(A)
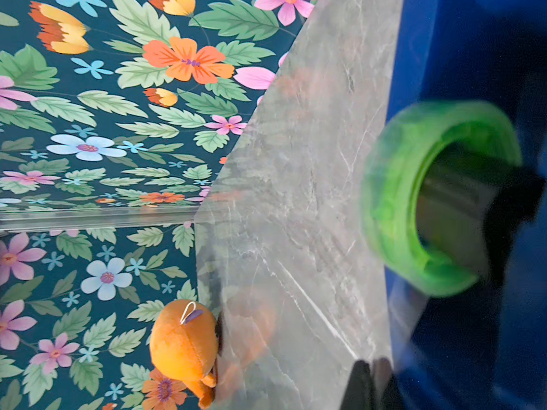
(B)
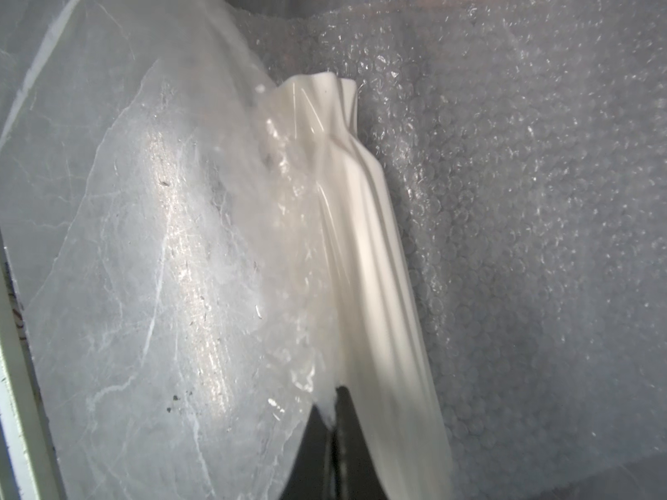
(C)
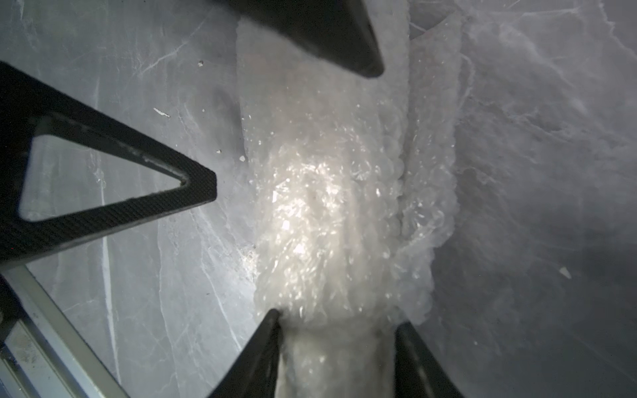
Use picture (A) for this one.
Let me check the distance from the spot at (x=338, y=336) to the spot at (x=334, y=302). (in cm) Just about 2.3 cm.
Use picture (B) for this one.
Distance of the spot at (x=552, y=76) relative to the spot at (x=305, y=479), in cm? ~25.0 cm
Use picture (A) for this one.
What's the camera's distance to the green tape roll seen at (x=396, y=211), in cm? I'd estimate 6.2 cm.
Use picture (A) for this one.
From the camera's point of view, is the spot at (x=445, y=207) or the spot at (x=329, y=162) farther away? The spot at (x=329, y=162) sits farther back.
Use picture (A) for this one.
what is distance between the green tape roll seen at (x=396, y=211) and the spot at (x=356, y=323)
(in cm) About 17.3 cm, straight-line.
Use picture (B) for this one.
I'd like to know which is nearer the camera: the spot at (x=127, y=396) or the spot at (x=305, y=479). That would be the spot at (x=305, y=479).
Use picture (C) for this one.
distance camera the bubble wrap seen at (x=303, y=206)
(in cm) That's 8.6 cm.
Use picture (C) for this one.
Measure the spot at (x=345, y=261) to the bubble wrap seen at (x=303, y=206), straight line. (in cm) ~2.5 cm
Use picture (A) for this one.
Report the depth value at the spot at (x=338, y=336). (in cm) Maybe 23.7 cm.
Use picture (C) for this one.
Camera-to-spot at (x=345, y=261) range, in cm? Maybe 8.0 cm.
